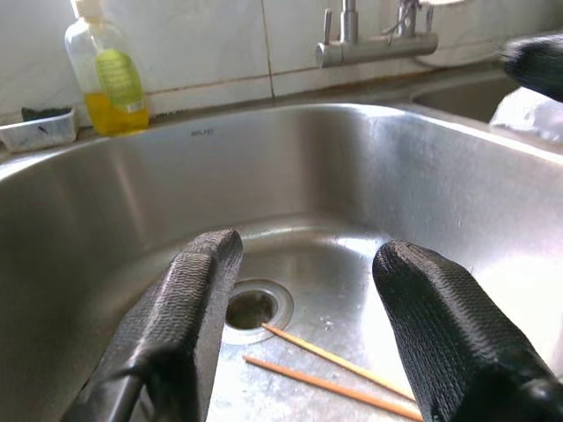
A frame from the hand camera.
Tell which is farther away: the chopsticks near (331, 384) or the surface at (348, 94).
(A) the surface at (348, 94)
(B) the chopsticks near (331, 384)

(A)

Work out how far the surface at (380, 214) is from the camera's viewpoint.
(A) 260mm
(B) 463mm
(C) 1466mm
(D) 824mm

(B)

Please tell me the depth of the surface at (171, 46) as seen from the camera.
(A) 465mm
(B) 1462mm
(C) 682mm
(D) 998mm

(A)

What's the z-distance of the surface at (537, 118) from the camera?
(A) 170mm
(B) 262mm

(B)

